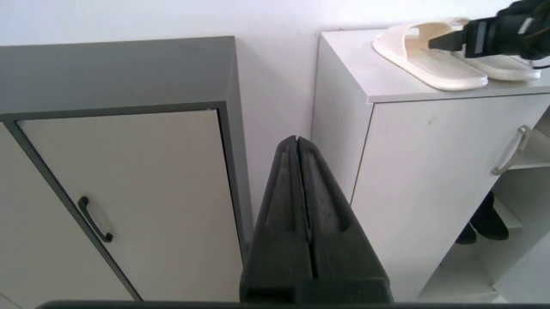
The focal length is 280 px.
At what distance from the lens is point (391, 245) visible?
0.472 m

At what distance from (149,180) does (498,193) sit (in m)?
0.708

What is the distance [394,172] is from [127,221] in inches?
14.53

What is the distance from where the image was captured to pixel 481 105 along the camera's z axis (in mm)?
320

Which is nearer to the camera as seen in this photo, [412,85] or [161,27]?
[412,85]

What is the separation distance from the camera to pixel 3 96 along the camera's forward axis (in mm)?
305

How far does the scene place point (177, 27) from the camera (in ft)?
1.472

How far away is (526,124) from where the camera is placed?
34.2 centimetres

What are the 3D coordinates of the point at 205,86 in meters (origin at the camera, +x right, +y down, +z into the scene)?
(-0.079, -0.081, 0.316)

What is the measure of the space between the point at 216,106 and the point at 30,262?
404 mm

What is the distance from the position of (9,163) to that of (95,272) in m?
0.236

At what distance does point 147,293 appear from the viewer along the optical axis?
514 mm

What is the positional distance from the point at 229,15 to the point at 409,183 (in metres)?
0.375

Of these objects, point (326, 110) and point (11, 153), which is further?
point (326, 110)

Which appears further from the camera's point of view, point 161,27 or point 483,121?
point 161,27

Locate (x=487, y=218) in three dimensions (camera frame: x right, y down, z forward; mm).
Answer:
(428, 123, 558)

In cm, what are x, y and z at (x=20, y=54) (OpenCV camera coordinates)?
(-37.7, -15.2, 40.7)

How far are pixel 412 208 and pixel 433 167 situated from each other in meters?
0.078

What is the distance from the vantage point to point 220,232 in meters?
0.417

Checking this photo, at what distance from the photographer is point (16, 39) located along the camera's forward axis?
1.447ft

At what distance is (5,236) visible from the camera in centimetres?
38.3
